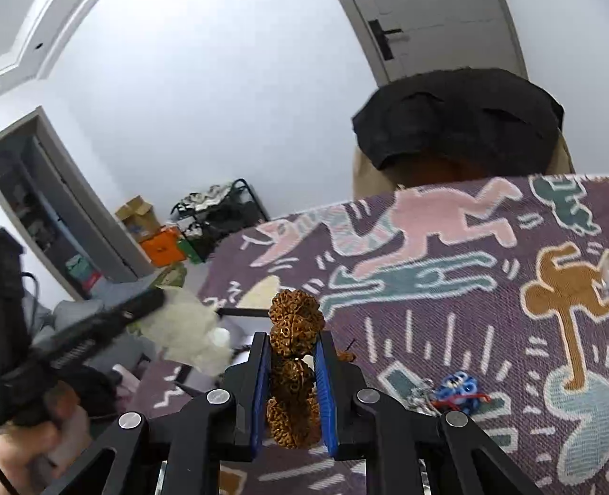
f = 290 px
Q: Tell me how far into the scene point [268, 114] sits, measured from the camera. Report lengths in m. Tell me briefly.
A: Looking through the camera, point [268, 114] is about 1.620 metres away.
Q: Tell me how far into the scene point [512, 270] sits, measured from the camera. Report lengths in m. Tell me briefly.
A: Looking through the camera, point [512, 270] is about 0.280 metres away.
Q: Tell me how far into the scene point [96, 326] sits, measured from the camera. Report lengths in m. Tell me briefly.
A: Looking through the camera, point [96, 326] is about 0.140 metres away.
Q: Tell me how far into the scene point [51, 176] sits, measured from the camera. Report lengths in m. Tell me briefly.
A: Looking through the camera, point [51, 176] is about 1.868 metres away.
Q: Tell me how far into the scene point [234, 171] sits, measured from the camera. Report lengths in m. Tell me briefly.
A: Looking through the camera, point [234, 171] is about 1.929 metres away.
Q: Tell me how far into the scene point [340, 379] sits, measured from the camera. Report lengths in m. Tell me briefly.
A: Looking through the camera, point [340, 379] is about 0.087 metres away.
